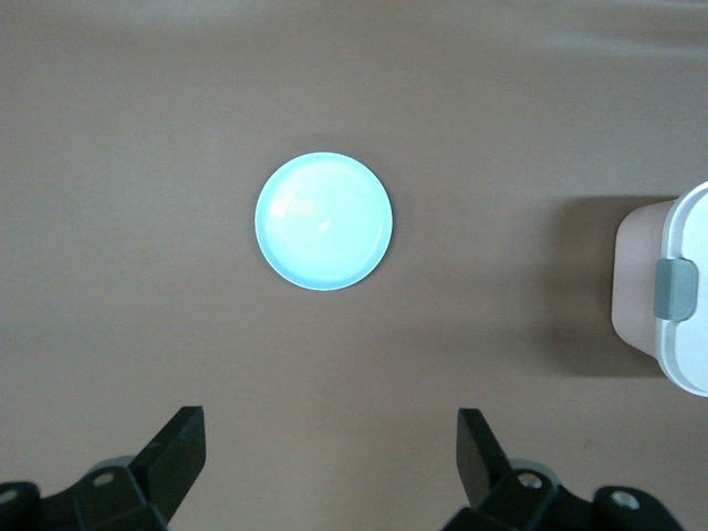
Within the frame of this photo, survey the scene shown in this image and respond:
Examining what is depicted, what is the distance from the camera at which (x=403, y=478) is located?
628 mm

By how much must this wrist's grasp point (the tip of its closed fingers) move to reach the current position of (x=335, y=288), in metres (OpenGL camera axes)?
(-0.020, 0.038, -0.426)

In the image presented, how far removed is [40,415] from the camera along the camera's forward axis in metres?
0.624

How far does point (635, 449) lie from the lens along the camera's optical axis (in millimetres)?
621

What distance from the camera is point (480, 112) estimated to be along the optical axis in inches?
22.95

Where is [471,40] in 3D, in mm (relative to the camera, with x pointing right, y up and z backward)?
(154, 311, -575)

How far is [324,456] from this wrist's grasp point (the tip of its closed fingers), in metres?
0.509

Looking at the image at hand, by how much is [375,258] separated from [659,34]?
0.486 m

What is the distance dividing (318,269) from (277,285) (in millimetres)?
63

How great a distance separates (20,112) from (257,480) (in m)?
0.619

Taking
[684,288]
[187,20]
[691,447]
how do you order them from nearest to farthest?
[684,288], [187,20], [691,447]

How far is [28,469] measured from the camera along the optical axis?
0.631 m

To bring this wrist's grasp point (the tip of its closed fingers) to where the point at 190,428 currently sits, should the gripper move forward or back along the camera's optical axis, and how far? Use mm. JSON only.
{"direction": "back", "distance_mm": 26}

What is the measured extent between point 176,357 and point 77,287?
17.3 centimetres

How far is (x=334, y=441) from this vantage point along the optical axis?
625mm

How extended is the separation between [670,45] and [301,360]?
0.663m

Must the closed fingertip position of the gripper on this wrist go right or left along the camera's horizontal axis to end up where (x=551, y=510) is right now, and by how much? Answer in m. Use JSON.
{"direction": "right", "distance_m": 0.054}

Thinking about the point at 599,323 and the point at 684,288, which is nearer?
the point at 684,288

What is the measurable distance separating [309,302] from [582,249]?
0.391 meters

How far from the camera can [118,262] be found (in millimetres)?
605

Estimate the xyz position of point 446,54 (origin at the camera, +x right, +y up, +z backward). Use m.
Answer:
(0.120, 0.292, -0.577)

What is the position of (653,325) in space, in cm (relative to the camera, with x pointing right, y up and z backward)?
(33.9, -6.4, -48.7)

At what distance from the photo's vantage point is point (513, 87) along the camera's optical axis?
0.580 meters

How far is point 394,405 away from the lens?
61.9cm

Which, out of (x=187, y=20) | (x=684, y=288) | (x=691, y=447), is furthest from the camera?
(x=691, y=447)

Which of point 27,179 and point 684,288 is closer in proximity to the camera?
point 684,288
